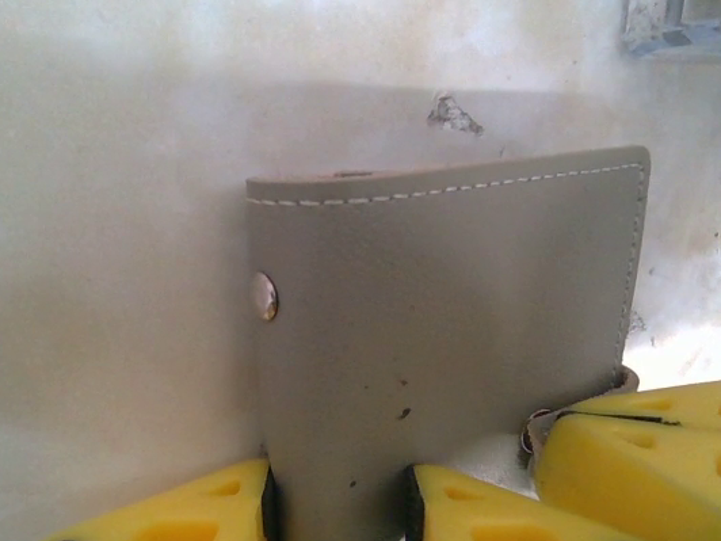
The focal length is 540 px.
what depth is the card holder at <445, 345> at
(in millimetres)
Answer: 84 millimetres
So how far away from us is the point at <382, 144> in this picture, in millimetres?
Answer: 90 millimetres
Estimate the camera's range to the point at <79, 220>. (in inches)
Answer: 2.7 inches
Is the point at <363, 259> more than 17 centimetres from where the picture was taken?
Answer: Nope
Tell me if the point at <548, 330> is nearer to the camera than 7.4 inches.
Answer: Yep
